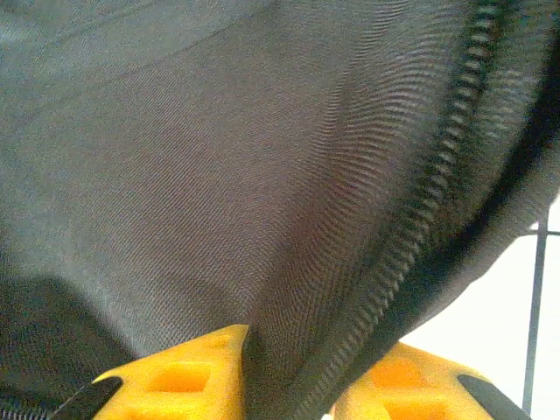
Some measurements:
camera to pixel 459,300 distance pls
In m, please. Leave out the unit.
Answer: 0.18
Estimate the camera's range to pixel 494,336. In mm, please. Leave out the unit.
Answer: 171
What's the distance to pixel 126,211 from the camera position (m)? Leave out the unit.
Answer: 0.15
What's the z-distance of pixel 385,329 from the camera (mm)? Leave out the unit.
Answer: 62
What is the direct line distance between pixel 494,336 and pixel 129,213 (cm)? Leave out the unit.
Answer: 19
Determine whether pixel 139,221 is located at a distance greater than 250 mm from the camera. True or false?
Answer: False
